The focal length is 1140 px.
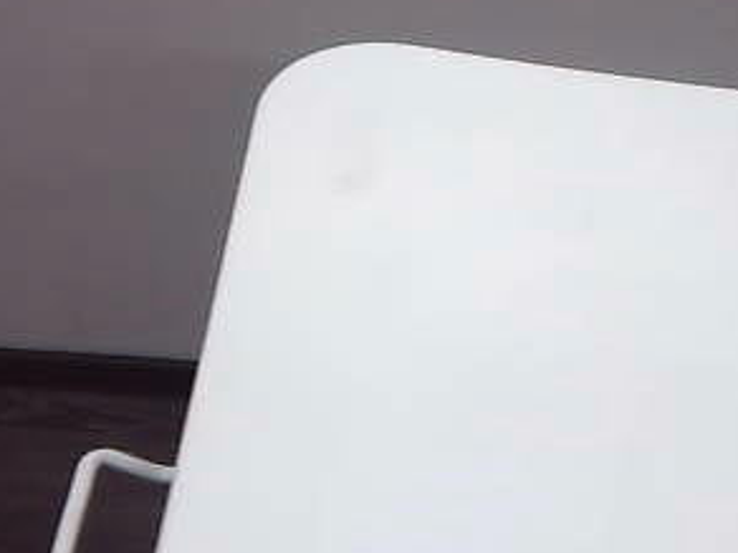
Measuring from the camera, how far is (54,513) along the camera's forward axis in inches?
44.67

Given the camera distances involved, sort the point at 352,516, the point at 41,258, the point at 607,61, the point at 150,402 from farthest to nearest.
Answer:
the point at 150,402 → the point at 41,258 → the point at 607,61 → the point at 352,516

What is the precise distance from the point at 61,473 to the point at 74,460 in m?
0.016

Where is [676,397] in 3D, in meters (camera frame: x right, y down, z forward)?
(0.094, 0.037, 0.344)

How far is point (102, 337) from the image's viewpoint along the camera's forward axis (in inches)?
45.70

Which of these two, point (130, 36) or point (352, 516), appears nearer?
point (352, 516)

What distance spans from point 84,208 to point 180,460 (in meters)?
0.722

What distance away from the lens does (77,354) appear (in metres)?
1.180

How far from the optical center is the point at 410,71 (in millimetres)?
457

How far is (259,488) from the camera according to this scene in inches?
12.85

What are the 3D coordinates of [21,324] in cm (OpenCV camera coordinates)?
(-33.2, 4.5, 115.7)

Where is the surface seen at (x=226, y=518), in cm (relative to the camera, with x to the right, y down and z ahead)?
(-3.8, 6.6, 32.0)

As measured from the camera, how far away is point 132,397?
122.3cm

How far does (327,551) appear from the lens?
312 millimetres

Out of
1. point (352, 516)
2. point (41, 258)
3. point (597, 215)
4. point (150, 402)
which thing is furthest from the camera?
point (150, 402)

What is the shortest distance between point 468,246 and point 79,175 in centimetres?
66.5

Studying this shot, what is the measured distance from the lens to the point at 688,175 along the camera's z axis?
1.361ft

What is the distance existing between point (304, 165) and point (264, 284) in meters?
0.059

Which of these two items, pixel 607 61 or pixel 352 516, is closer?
pixel 352 516

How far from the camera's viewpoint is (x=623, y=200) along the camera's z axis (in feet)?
1.328

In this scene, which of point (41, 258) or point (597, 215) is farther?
point (41, 258)

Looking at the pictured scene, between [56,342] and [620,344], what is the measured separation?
2.952 feet

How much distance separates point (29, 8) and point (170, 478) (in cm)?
59.2
